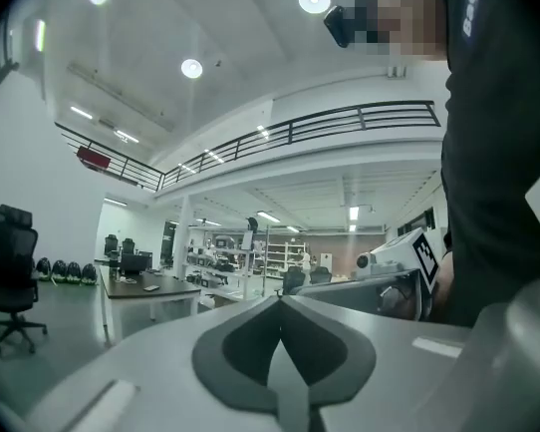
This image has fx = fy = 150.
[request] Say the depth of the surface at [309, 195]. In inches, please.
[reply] 131.3 inches.
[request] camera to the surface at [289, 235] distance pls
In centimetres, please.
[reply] 576.4 centimetres.
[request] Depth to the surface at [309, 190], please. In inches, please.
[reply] 122.0 inches.
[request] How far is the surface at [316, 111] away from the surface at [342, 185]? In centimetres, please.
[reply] 157.3 centimetres.
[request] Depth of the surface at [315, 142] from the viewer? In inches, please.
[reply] 77.8 inches.
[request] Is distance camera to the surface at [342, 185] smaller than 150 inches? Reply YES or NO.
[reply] YES.
